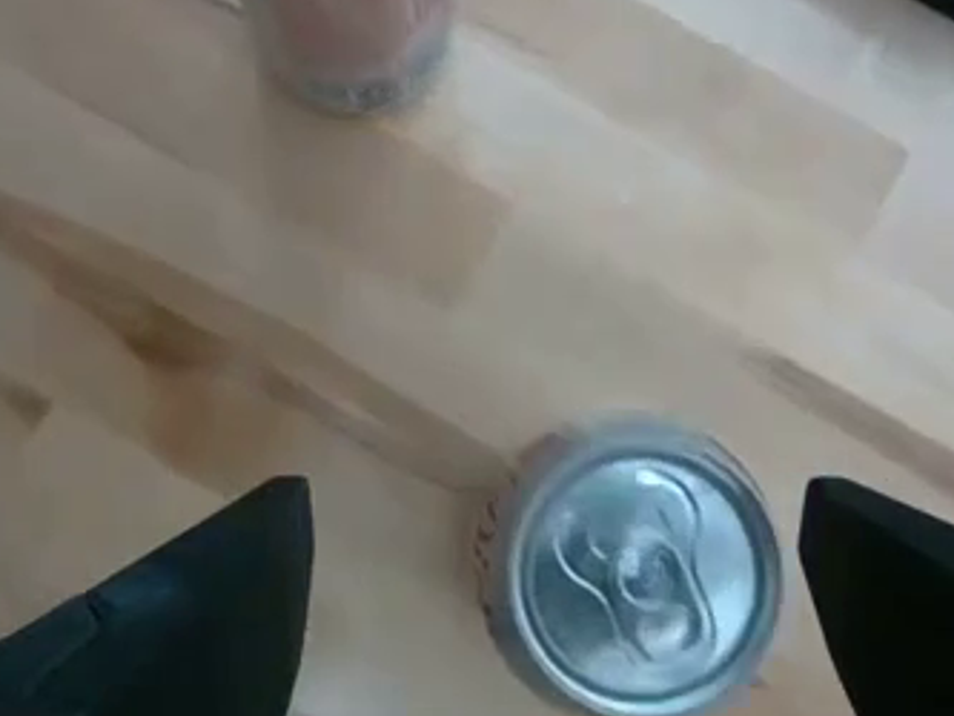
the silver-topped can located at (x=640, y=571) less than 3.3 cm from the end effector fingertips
No

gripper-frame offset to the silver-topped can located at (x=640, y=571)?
1.7 cm right, then 4.4 cm down, then 5.8 cm forward

